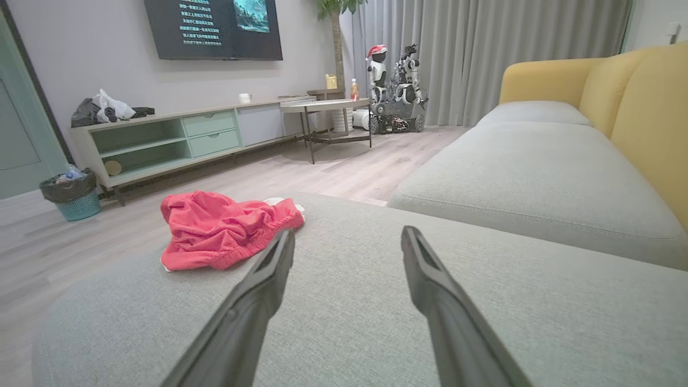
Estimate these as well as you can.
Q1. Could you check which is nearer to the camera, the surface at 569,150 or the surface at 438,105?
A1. the surface at 569,150

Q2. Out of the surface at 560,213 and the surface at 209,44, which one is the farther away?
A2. I'd go with the surface at 209,44.

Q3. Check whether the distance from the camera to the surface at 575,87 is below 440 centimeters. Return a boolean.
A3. true

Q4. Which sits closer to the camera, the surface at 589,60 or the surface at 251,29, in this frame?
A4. The surface at 589,60 is nearer the lens.

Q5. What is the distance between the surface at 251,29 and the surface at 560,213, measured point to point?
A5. Best guess: 289 centimeters.

